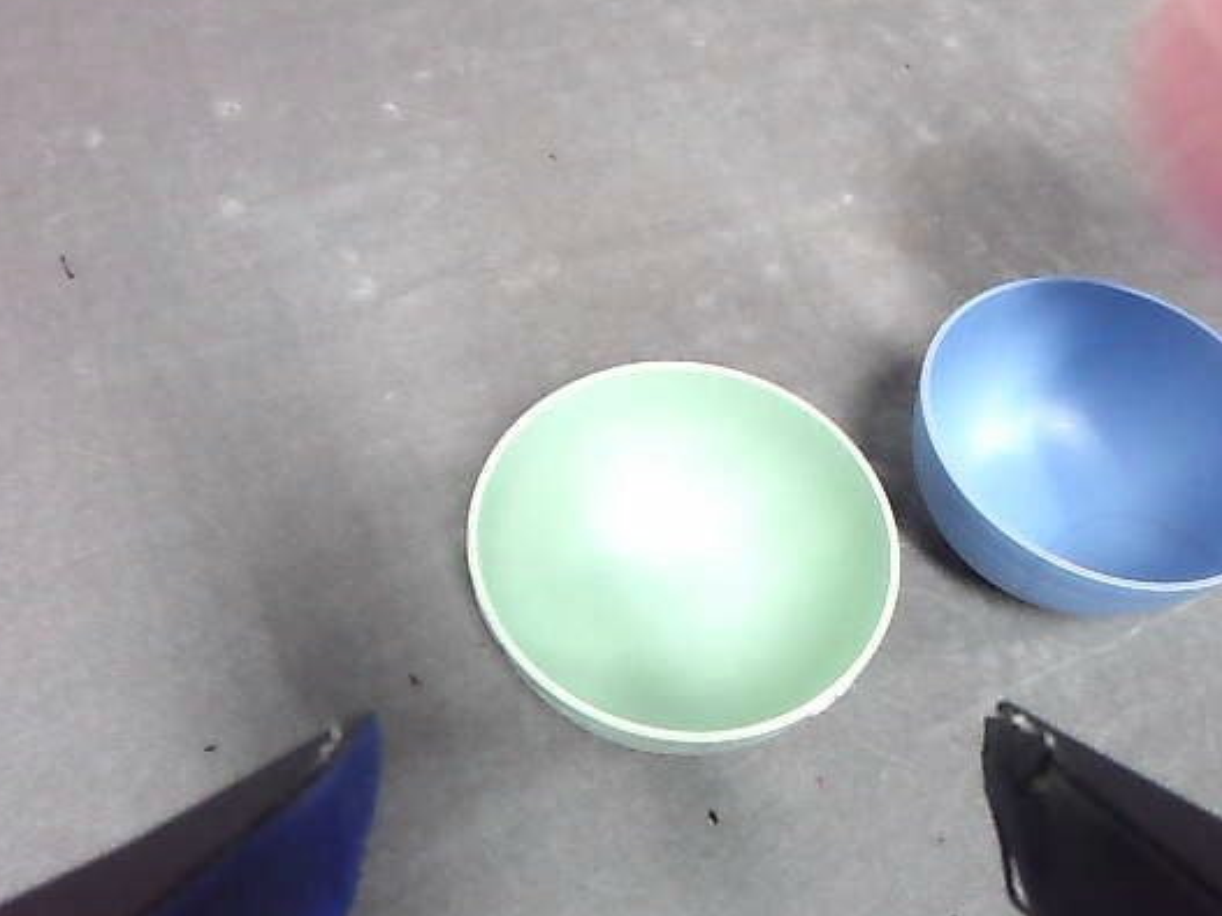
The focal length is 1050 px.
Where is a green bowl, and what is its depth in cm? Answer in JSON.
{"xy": [682, 553], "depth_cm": 43.3}
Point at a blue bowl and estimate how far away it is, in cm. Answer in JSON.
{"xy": [1111, 451], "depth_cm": 47.0}
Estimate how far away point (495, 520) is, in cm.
37.4
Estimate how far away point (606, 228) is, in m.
0.541
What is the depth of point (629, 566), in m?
0.427
